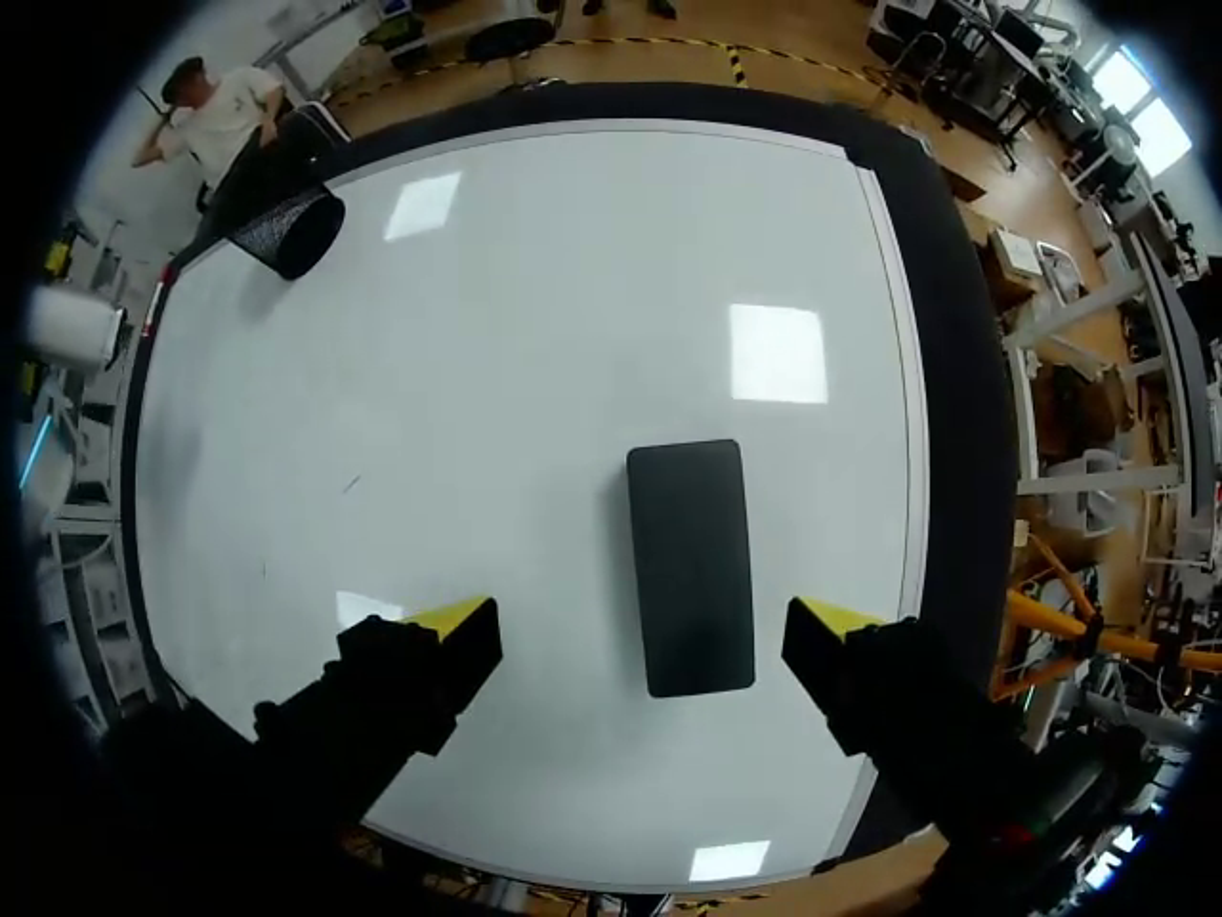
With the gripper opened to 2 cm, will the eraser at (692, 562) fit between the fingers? No
